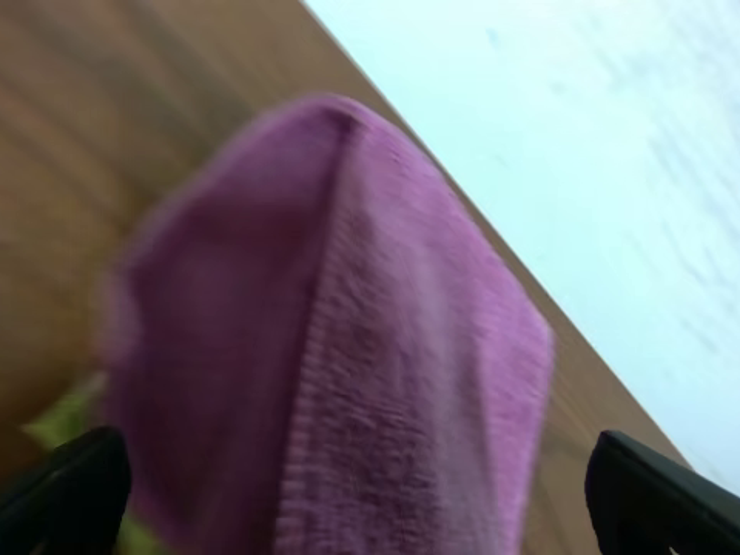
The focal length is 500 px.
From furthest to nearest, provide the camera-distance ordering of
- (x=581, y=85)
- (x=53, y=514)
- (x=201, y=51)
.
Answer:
(x=581, y=85) → (x=201, y=51) → (x=53, y=514)

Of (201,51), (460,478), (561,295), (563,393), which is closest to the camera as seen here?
(460,478)

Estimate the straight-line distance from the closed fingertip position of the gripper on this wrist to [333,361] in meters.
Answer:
0.028

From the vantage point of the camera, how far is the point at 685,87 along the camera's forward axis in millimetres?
248

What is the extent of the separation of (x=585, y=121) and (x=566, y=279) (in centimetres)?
11.0

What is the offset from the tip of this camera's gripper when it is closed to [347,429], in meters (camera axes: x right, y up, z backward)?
(-0.001, -0.002, -0.022)

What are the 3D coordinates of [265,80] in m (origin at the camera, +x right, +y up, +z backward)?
(-0.045, 0.085, -0.215)

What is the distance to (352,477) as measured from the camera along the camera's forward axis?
0.116 metres

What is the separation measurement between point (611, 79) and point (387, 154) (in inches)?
7.02

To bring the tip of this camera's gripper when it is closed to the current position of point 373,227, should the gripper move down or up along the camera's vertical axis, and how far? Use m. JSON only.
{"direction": "up", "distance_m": 0.047}

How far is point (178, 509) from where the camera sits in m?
0.123

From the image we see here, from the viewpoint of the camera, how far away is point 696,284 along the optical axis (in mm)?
310

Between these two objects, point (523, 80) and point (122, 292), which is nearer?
point (122, 292)

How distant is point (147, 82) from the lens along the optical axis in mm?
177

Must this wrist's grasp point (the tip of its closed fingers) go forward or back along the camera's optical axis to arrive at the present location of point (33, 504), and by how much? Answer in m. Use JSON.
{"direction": "back", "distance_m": 0.028}

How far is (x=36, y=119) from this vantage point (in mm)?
149

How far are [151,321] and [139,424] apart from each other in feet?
0.097

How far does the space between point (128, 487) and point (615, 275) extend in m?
0.311

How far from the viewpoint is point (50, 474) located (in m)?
0.071

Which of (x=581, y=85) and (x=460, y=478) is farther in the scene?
(x=581, y=85)

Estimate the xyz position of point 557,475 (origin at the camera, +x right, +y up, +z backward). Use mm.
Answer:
(99, -105, -266)

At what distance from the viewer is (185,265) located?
0.148m

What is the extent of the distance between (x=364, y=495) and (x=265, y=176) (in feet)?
0.298

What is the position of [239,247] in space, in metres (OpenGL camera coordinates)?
(-0.038, 0.009, -0.144)

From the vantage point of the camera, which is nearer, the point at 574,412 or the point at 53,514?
the point at 53,514

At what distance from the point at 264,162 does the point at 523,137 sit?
0.193 metres

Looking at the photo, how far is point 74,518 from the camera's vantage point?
0.078 m
